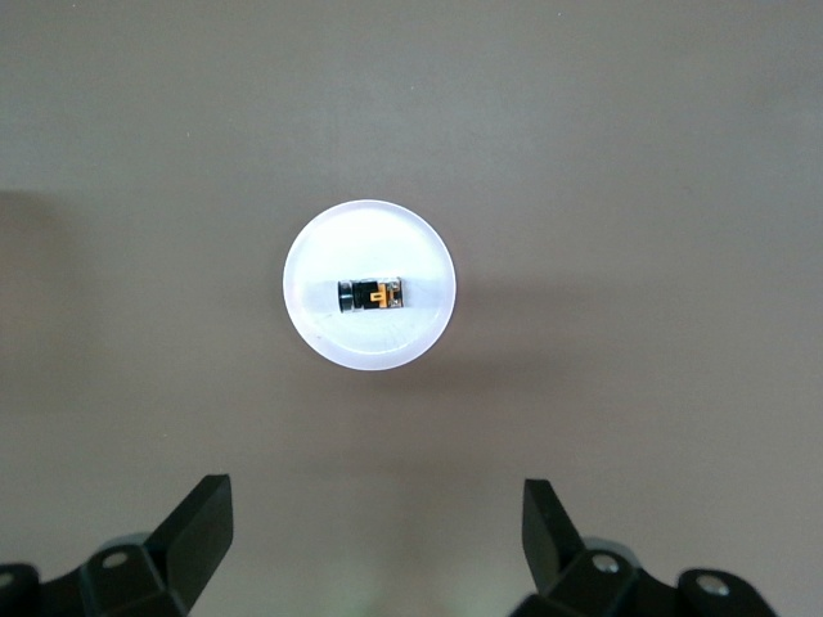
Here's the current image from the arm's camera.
Would the gripper still be short of the switch located at (372,296) after advancing 230 mm in the direction it points?
yes
With respect to the gripper, is the switch located at (372,296) located on the left or on the right? Answer in a sentence.
I'm going with left.
Say whether I should move up or down, in my camera's view, to point at the switch located at (372,296). Answer in a sentence.
Go up to aim at the switch located at (372,296).
